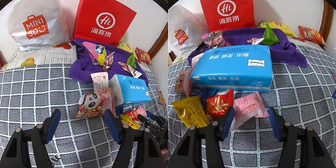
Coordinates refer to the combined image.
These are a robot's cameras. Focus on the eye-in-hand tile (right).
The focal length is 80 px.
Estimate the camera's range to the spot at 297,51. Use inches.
6.8 inches

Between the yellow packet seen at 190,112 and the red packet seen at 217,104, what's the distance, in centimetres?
4.8 centimetres

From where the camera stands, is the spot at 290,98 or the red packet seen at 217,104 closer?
The red packet seen at 217,104

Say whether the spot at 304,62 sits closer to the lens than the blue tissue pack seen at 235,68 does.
No

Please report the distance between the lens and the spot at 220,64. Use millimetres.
124 millimetres

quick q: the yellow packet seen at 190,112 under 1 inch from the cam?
No

